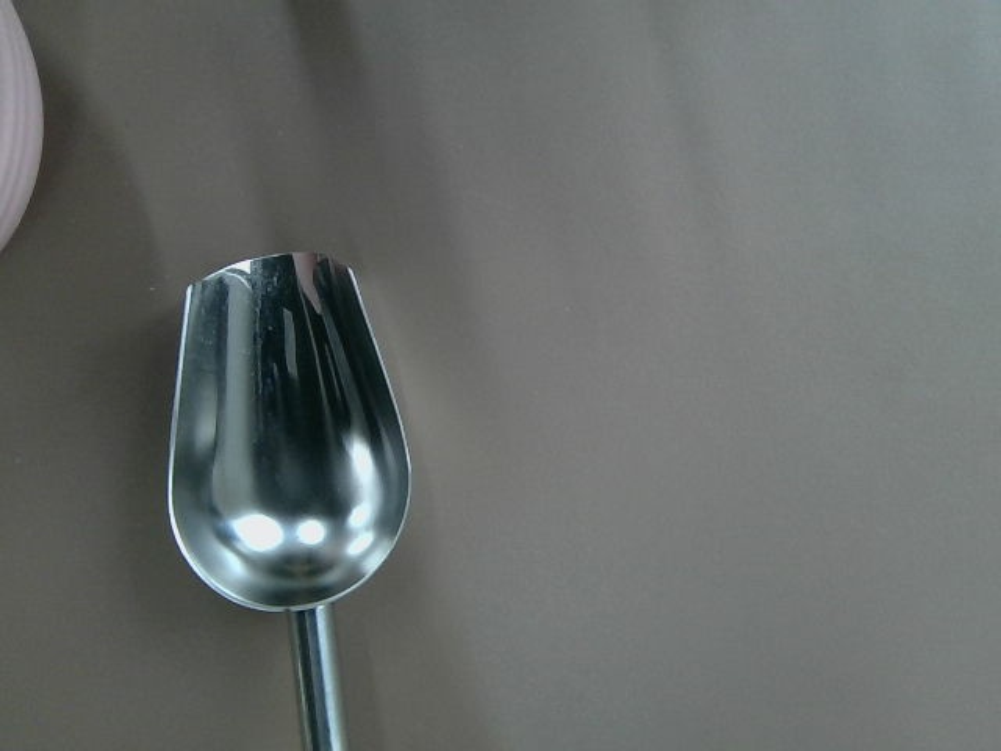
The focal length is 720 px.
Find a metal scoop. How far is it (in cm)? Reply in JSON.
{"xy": [290, 462], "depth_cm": 29.7}
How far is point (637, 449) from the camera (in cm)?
33.5
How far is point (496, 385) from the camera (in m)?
0.33
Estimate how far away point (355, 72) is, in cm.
32.0
